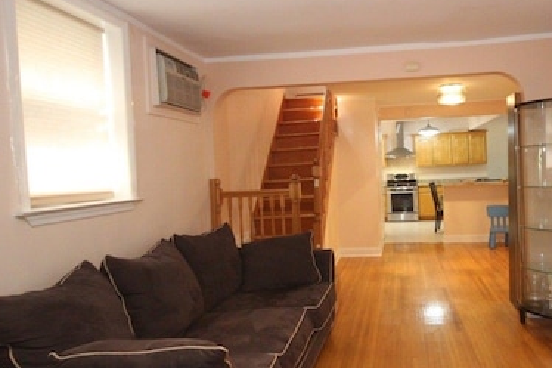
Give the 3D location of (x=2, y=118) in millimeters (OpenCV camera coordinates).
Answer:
(-1189, -299, 2060)

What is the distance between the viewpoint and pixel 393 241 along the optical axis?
703 cm

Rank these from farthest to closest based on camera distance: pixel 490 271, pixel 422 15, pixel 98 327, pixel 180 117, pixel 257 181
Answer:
pixel 257 181 → pixel 490 271 → pixel 180 117 → pixel 422 15 → pixel 98 327

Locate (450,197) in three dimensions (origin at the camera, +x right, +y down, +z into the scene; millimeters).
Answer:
(3094, 230, 6494)

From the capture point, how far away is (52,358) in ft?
5.34

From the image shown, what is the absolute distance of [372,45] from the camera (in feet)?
11.1

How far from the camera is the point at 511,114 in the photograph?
3184mm

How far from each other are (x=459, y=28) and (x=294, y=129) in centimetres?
360

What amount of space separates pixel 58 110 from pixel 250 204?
87.0 inches

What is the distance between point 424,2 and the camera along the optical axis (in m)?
2.43

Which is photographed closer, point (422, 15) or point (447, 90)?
point (422, 15)

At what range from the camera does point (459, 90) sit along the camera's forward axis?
4.80 metres

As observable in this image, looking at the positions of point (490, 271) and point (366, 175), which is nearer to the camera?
point (490, 271)

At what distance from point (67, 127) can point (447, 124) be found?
8.79 m

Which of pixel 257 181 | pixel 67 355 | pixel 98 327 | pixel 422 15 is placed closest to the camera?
pixel 67 355

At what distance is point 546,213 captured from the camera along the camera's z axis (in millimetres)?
2928

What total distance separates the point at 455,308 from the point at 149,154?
2.99 m

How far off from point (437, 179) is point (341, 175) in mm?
4497

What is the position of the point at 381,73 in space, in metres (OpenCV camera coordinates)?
(0.97, -1.01, 3.43)

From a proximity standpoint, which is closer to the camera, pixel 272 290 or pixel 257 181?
pixel 272 290

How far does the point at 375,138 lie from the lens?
19.6 feet

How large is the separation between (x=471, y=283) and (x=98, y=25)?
425 centimetres

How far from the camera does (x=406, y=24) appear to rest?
9.33ft
